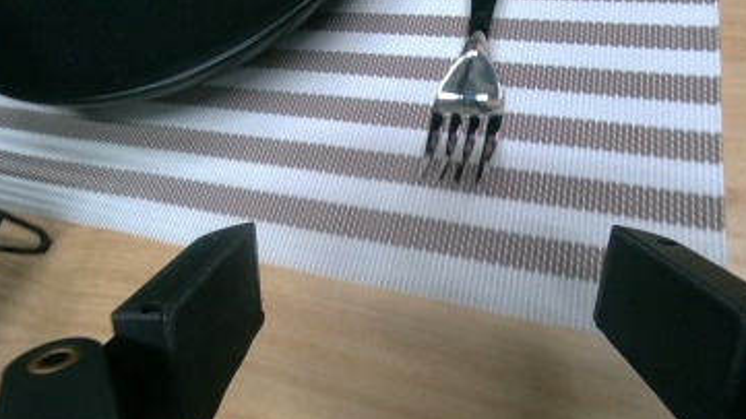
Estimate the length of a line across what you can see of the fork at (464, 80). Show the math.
Real span ~ 2.0 cm
Endpoints: (445, 77), (500, 87)
Apparent span = sqrt((500 - 445)**2 + (87 - 77)**2) = 56 px
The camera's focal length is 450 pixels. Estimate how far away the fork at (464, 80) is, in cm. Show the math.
Distance = focal length * real span / apparent span = 450 * 2.0 / 56 = 16.1 cm
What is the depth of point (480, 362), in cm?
12.7
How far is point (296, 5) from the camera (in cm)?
15.7
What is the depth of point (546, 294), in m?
0.131
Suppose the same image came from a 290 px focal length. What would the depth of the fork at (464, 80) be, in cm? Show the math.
Distance = focal length * real span / apparent span = 290 * 2.0 / 56 = 10.4 cm
